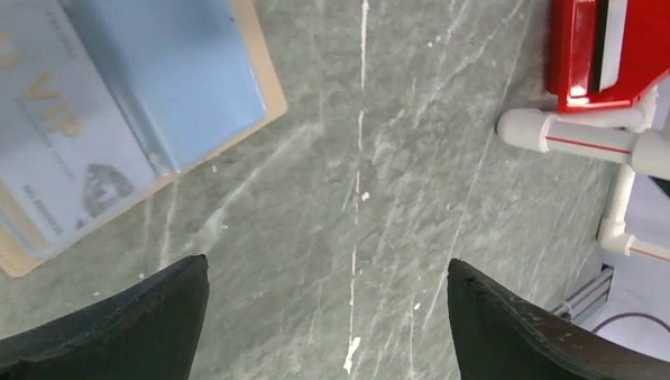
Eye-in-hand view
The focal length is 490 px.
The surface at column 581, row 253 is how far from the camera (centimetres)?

Approximately 71.2cm.

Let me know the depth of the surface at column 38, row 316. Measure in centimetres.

Approximately 22.3cm.

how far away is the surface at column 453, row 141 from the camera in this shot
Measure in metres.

Approximately 0.412m.

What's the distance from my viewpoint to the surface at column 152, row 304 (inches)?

Approximately 4.2in.

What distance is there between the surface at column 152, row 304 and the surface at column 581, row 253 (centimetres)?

Approximately 73.5cm.

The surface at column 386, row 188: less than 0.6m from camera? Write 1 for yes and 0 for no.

1

